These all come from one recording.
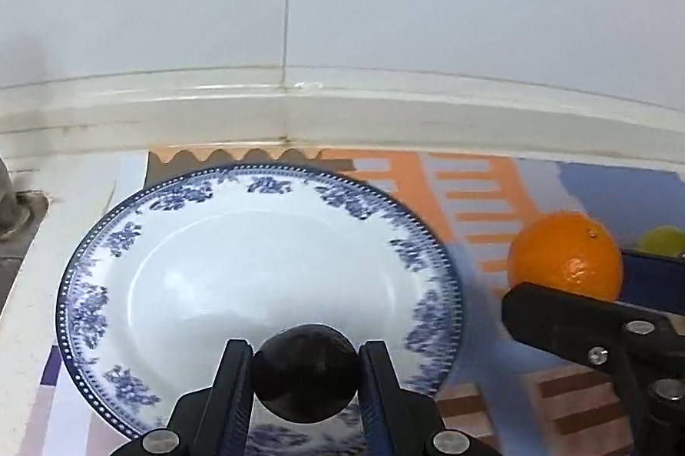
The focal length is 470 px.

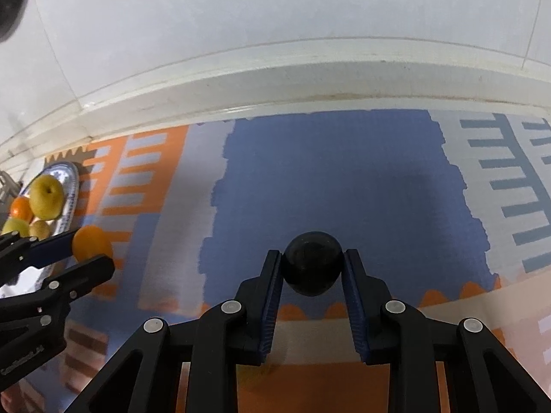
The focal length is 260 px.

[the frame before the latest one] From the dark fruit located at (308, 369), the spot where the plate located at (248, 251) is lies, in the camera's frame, 0.034 m to the left, 0.023 m up and 0.163 m forward.
